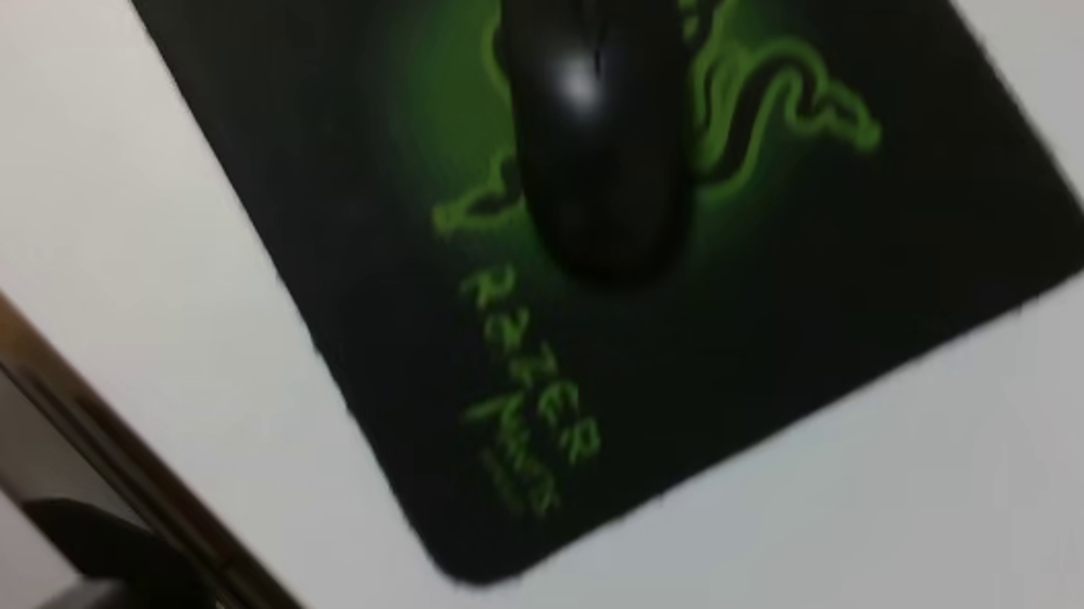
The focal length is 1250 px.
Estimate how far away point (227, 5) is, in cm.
43.3
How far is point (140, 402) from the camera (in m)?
0.411
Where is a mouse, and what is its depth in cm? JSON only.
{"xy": [593, 54], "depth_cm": 39.1}
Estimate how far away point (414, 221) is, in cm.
42.0
